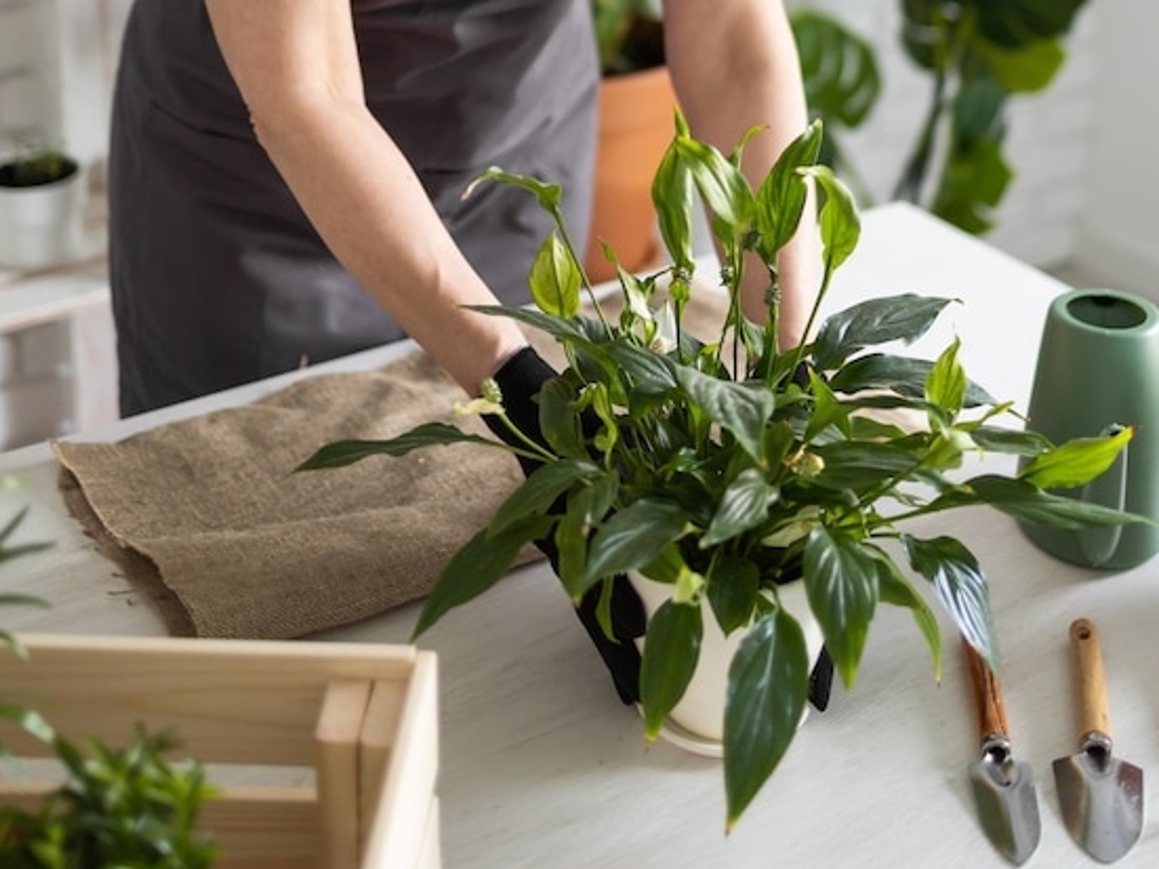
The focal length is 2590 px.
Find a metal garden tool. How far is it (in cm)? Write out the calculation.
Position in the image: (1096, 764)
Endpoints: (1082, 619), (1107, 861)
Span in the image = √((1107 − 1082)² + (861 − 619)²) = 243 px
Physical span ≈ 17.0 cm
Distance from the camera = focal length × physical span / span in the image = 2590 × 17.0 / 243 = 181.2 cm
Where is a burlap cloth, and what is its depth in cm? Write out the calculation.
Position in the image: (287, 518)
Endpoints: (97, 543), (716, 322)
Span in the image = √((716 − 97)² + (543 − 322)²) = 657 px
Physical span ≈ 53.0 cm
Distance from the camera = focal length × physical span / span in the image = 2590 × 53.0 / 657 = 208.9 cm
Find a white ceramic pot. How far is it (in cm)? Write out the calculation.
Position in the image: (716, 665)
Endpoints: (665, 737), (800, 581)
Span in the image = √((800 − 665)² + (737 − 581)²) = 206 px
Physical span ≈ 14.6 cm
Distance from the camera = focal length × physical span / span in the image = 2590 × 14.6 / 206 = 183.6 cm
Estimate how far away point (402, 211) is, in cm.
209.1
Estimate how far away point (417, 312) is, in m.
2.068
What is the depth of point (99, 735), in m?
1.547
